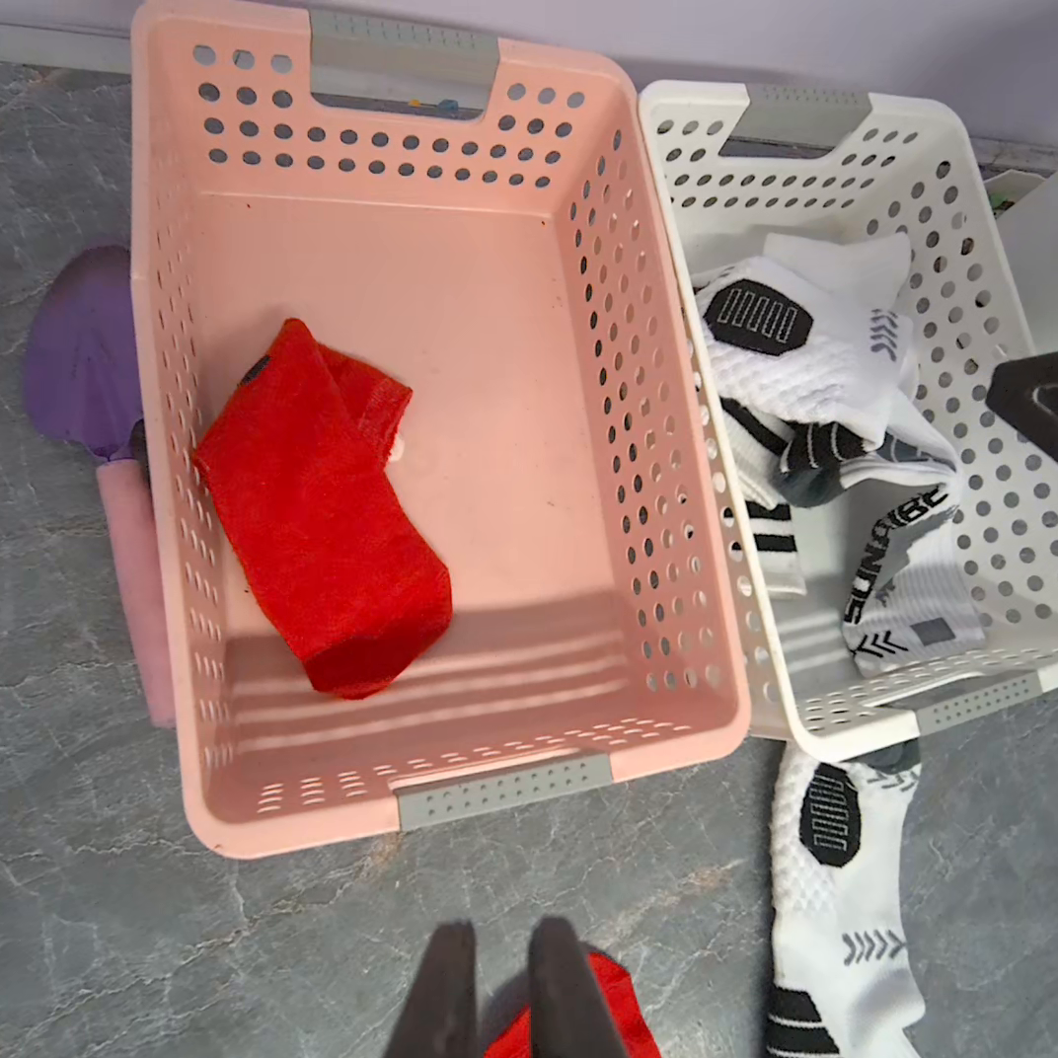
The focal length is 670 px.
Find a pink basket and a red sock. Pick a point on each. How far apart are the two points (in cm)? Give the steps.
Pink basket: pixel (465, 249), depth: about 35.8 cm
Red sock: pixel (346, 577), depth: about 28.8 cm
Difference across the image: about 17.3 cm
Depth difference = 35.8 - 28.8 = 7.0 cm
Distance = sqrt(difference across the image^2 + depth difference^2) = sqrt(17.3^2 + 7.0^2) = 18.7 cm
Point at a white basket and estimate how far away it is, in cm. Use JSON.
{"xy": [892, 179], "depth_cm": 39.3}
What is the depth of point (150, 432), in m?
0.22
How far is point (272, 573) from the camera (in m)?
0.28
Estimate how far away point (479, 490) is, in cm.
33.8
